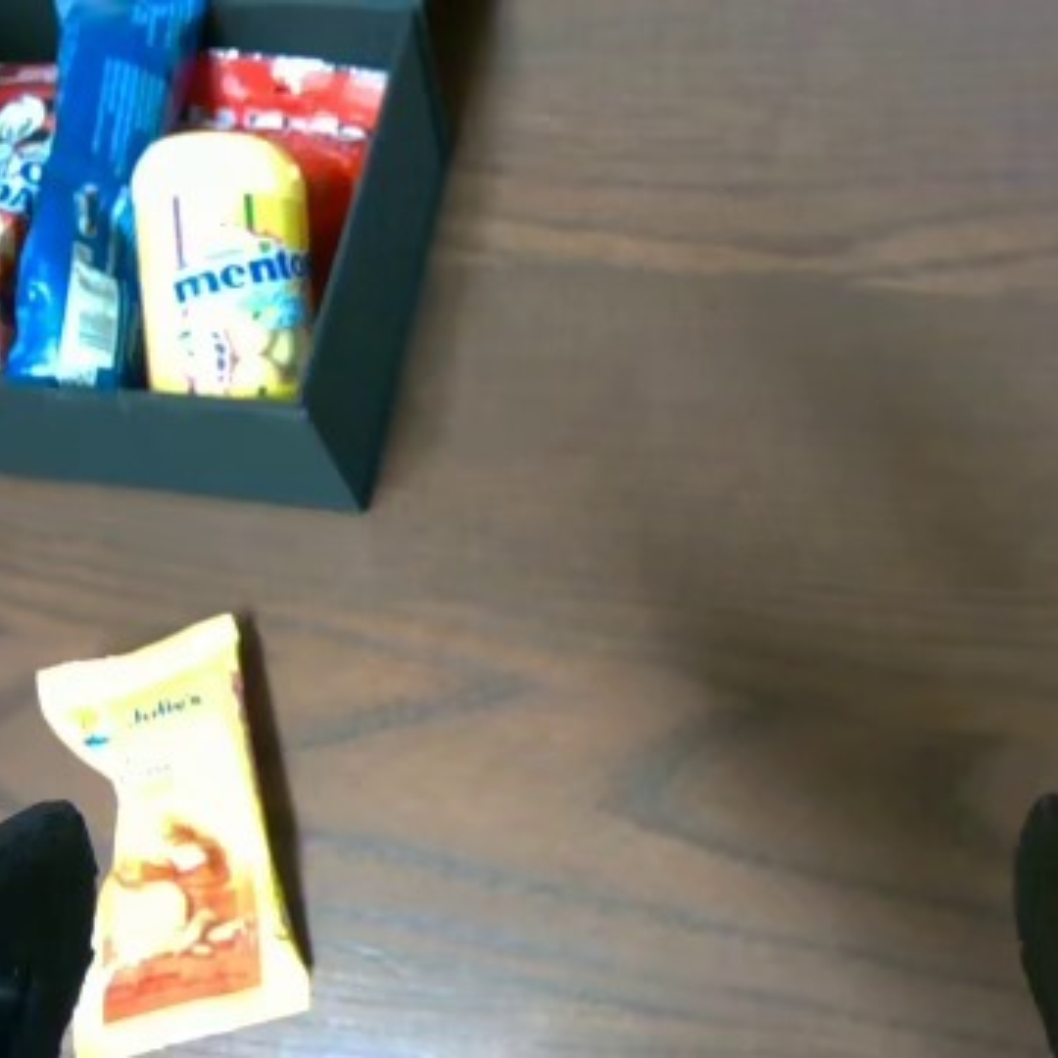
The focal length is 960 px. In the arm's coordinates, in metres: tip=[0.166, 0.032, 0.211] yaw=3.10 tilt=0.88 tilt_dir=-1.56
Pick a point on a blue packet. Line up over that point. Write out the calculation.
Blue packet: at (101, 116)
Where the gripper would land: (590, 948)
Gap right in the picture ≈ -0.166 m
Gap up in the picture ≈ 0.265 m
Picture right, in the arm's axes = (cos(yaw), sin(yaw)) = (cos(3.10), sin(3.10)) = (-0.999, 0.042)
Picture up, in the arm's axes = (-sin(yaw), cos(yaw)) = (-0.042, -0.999)
Move = gap right × picture right + gap up × picture up = -0.166 × (-0.999, 0.042) + 0.265 × (-0.042, -0.999) = (0.155, -0.272) m
Goal = tip + move = (0.166, 0.032) + (0.155, -0.272) = (0.321, -0.240) m
Distance to move = √(0.155² + (-0.272)²) = 0.313 m
Lined up before the move (within 0.02 m)? 0.313 ≥ 0.02, so no
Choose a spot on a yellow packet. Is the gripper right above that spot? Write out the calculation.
Yellow packet: at (201, 971)
Where the gripper would land: (590, 948)
Gap right in the picture ≈ -0.114 m
Gap up in the picture ≈ -0.007 m
Picture right, in the arm's axes = (cos(yaw), sin(yaw)) = (cos(3.10), sin(3.10)) = (-0.999, 0.042)
Picture up, in the arm's axes = (-sin(yaw), cos(yaw)) = (-0.042, -0.999)
Move = gap right × picture right + gap up × picture up = -0.114 × (-0.999, 0.042) + (-0.007) × (-0.042, -0.999) = (0.114, 0.002) m
Goal = tip + move = (0.166, 0.032) + (0.114, 0.002) = (0.280, 0.034) m
Distance to move = √(0.114² + 0.002²) = 0.114 m
Lined up (within 0.02 m)? 0.114 ≥ 0.02, so no
